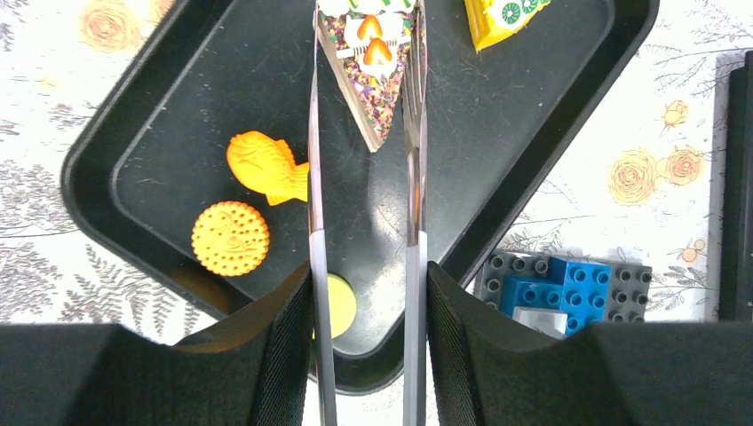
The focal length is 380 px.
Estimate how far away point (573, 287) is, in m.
0.247
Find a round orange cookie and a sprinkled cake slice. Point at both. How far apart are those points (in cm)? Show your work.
Round orange cookie: at (231, 232), depth ≈ 23.9 cm
Sprinkled cake slice: at (364, 26), depth ≈ 14.1 cm
Difference across the image ≈ 11.9 cm
Depth difference = 23.9 − 14.1 = 9.8 cm
Distance = √(difference across the image² + depth difference²) = √(11.9² + 9.8²) = 15.4 cm
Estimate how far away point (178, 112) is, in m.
0.242
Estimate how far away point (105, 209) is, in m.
0.234
